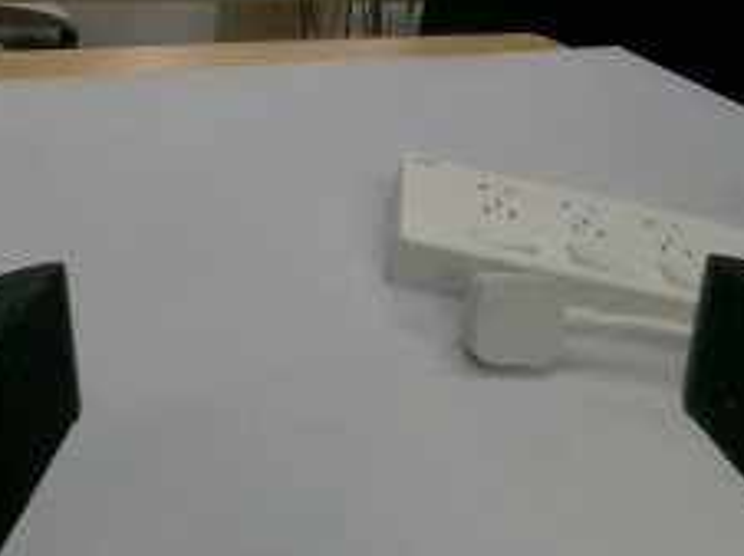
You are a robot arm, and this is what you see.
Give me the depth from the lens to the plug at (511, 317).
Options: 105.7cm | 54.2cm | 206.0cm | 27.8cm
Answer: 27.8cm
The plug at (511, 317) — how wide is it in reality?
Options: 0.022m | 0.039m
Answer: 0.039m
